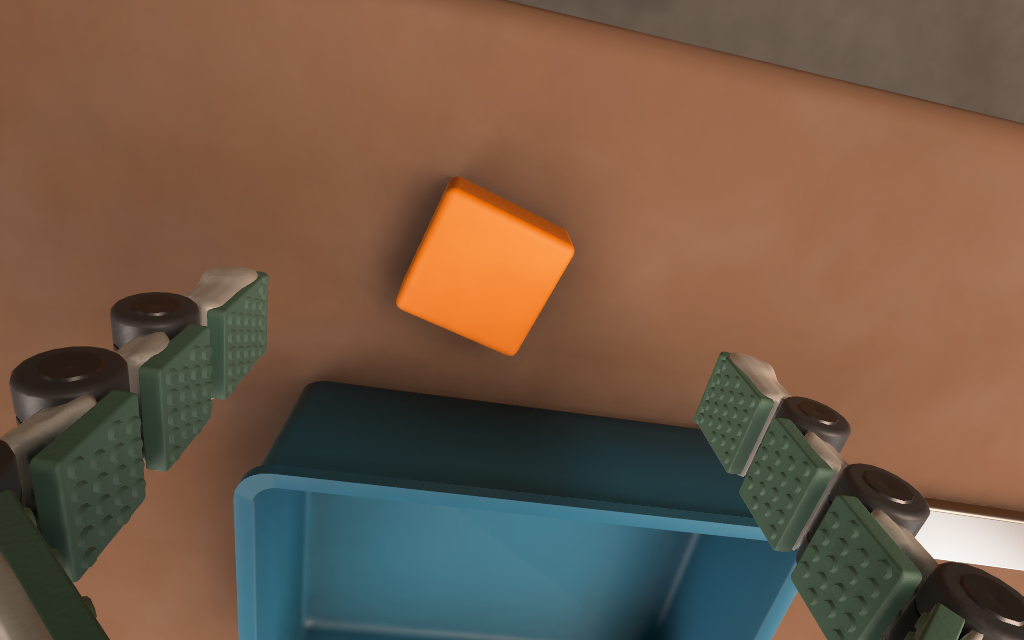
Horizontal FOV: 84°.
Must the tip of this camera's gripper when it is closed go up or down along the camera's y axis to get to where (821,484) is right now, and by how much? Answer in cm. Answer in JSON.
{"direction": "down", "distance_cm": 2.4}

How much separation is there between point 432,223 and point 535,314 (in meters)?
0.045

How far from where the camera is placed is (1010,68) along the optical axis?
937 mm

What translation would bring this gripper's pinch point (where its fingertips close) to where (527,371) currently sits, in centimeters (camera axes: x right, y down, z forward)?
(1.0, 1.2, 7.4)

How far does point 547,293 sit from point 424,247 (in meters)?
0.042

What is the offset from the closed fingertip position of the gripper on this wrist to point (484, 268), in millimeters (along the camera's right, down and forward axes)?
(-5, -24, 32)

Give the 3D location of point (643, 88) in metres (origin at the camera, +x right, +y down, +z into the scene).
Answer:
(0.042, -0.074, 0.181)

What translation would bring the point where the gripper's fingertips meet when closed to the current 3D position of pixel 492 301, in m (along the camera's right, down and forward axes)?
(-0.002, -0.014, 0.037)

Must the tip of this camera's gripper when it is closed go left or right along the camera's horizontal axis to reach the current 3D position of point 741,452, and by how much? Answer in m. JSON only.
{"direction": "right", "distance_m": 0.059}

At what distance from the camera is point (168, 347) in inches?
3.98

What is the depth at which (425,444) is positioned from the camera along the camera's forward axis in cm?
19.4

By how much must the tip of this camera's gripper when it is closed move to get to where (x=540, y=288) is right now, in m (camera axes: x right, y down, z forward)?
(0.013, -0.018, 0.035)

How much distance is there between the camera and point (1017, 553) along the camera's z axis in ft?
0.870

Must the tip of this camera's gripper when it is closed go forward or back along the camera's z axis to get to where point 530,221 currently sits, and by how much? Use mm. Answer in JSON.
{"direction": "forward", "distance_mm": 31}

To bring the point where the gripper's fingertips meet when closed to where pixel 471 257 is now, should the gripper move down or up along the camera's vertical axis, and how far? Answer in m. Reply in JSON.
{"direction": "up", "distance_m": 0.028}

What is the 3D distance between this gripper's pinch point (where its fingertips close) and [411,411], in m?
0.074

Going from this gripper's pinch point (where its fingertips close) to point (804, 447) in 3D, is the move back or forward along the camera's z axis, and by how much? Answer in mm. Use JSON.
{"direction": "back", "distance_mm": 35}

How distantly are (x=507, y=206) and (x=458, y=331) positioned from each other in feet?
0.145

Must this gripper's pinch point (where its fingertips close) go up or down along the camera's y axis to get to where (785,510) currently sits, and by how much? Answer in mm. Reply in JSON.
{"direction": "down", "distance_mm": 31}

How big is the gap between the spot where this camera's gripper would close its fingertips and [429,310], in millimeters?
45
